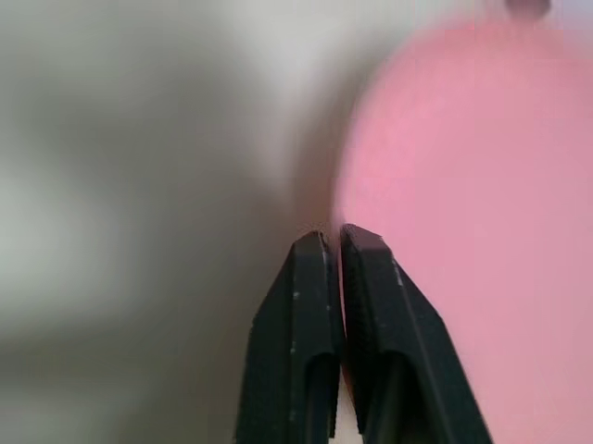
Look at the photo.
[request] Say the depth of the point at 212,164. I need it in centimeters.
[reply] Around 10.8 cm.
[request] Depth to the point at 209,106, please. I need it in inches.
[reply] Estimated at 4.4 in.
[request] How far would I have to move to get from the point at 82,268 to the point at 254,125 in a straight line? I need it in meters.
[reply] Straight line: 0.066 m.
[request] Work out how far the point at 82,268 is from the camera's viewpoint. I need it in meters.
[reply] I'd estimate 0.085 m.
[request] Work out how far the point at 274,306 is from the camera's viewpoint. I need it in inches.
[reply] Around 2.7 in.
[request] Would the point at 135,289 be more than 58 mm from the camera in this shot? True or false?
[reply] True
